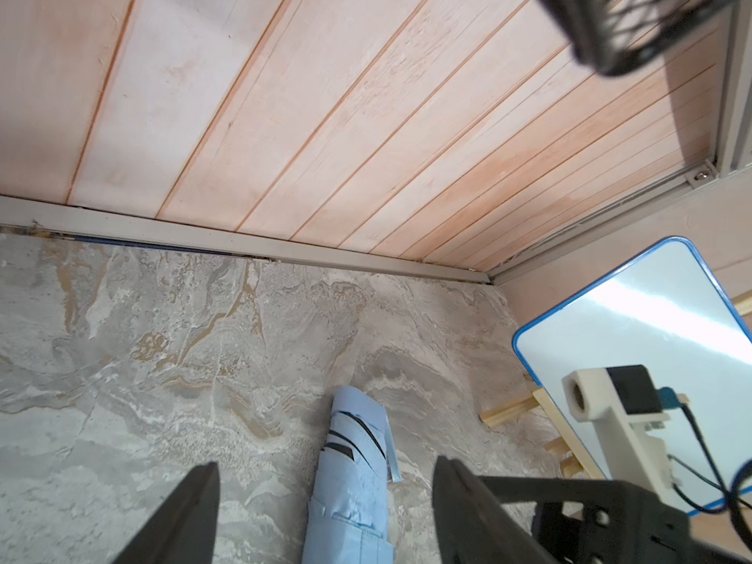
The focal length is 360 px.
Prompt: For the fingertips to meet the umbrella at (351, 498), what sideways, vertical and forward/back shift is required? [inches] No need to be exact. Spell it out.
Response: right: one inch, down: six inches and forward: four inches

